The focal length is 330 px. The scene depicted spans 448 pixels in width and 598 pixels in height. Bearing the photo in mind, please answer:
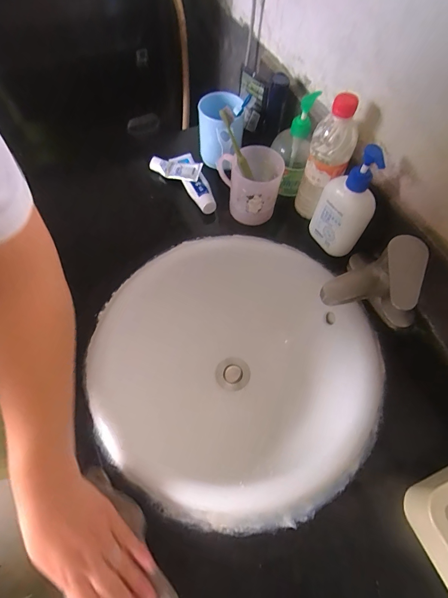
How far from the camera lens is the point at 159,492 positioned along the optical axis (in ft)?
1.273

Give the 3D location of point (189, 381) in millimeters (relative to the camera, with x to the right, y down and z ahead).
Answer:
(-62, 147, 586)

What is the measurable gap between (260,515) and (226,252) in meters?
0.373

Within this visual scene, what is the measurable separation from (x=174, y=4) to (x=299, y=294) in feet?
2.554

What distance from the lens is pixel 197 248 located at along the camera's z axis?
1.821ft

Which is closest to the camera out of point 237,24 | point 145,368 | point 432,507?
point 432,507

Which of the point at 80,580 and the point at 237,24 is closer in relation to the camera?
the point at 80,580

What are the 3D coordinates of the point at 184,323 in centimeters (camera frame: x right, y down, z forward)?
(-7.1, 4.4, 59.2)

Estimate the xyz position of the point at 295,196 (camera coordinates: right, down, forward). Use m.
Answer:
(0.133, -0.189, 0.609)

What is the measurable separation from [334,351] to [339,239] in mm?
181

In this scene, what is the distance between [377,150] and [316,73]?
0.718 feet

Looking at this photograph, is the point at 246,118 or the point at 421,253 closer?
the point at 421,253

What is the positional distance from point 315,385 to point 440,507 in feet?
0.732

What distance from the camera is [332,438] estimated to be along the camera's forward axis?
1.548 feet

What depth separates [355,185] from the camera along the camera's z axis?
0.451 metres

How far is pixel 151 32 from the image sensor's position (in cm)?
76.1

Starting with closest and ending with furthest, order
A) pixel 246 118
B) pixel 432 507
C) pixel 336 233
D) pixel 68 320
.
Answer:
pixel 68 320 < pixel 432 507 < pixel 336 233 < pixel 246 118

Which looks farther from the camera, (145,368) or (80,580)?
(145,368)

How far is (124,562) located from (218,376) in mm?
297

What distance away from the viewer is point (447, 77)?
1.453 feet

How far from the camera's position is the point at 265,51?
0.652m

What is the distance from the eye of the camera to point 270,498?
0.387m

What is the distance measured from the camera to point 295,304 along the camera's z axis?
553mm
